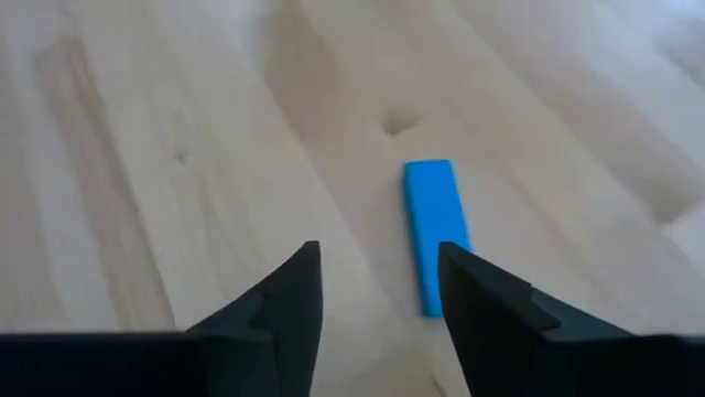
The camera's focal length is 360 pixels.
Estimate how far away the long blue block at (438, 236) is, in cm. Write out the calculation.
Physical size ≈ 2.7 cm
Opposite edges: (412, 241), (467, 232)
Size in pixels = √((467 − 412)² + (241 − 232)²) = 56 px
Depth = focal length × physical size ÷ size in pixels = 360 × 2.7 ÷ 56 = 17.4 cm
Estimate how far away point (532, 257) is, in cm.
17.7
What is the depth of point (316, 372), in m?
0.159
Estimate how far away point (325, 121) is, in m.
0.210
